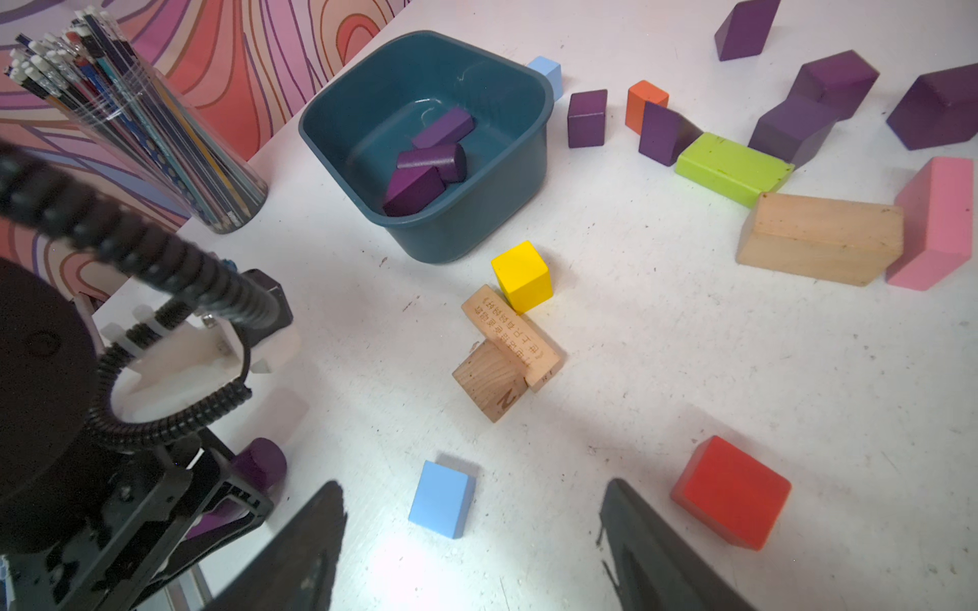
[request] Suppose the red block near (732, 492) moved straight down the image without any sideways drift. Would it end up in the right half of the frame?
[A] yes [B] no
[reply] A
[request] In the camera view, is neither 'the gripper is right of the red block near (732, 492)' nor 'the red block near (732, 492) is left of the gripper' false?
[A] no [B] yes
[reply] A
